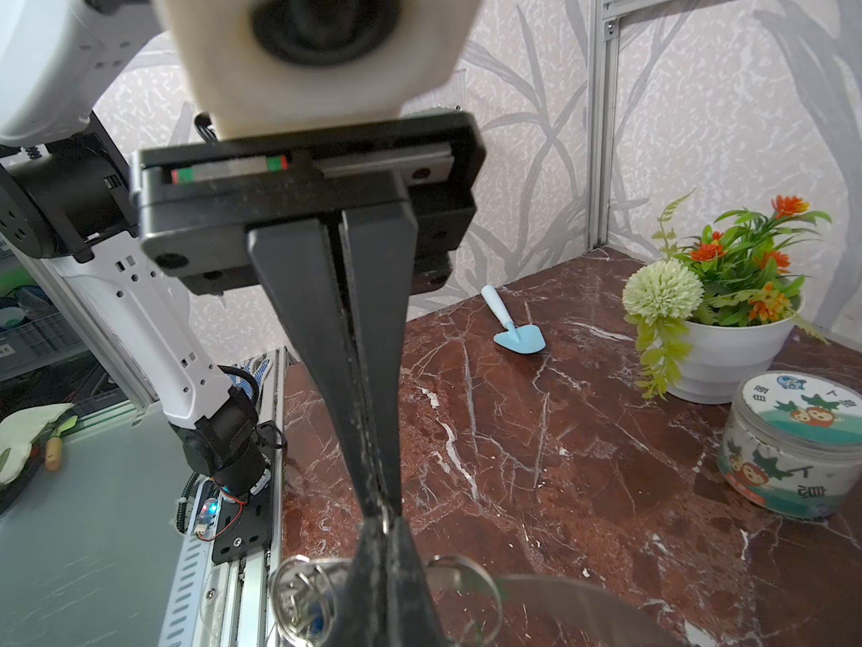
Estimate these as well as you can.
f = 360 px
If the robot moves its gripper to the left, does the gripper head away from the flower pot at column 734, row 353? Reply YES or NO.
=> YES.
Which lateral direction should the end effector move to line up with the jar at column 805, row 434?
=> right
